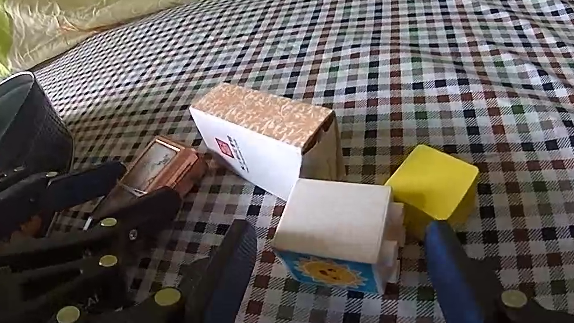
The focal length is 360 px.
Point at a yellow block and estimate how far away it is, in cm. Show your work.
Location: (436, 186)
Edge pixels: (413, 235), (447, 154)
Apparent size = sqrt((447 - 413)^2 + (235 - 154)^2) = 88 px
True size ≈ 3.5 cm
Distance from the camera = focal length * true size / apparent size = 360 * 3.5 / 88 = 14.3 cm
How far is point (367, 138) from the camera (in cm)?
19.0
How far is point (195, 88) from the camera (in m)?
0.27
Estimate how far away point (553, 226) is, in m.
0.13
